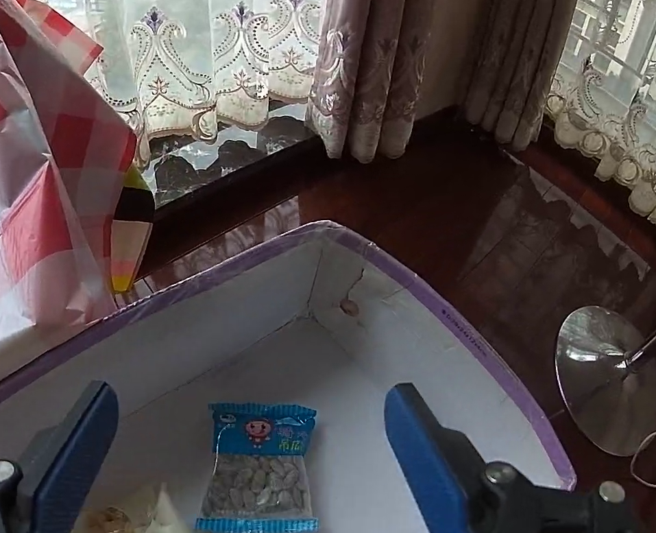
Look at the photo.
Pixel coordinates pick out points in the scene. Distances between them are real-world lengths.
The distance of the spot at pixel x=87, y=114 from the spot at pixel x=286, y=46 is about 31.3 inches.
The distance between the camera and the spot at pixel x=564, y=253 comes out to 52.3 inches.
In this photo, of the spot at pixel x=87, y=114 and the spot at pixel x=517, y=112, the more distant one is the spot at pixel x=517, y=112.
Depth-wise, of the spot at pixel x=138, y=113 and the spot at pixel x=421, y=118, the nearer is the spot at pixel x=138, y=113.
The picture puts the spot at pixel x=5, y=126 at a depth of 7.9 inches.
From where the picture was taken, the spot at pixel x=286, y=46 is about 40.0 inches away.
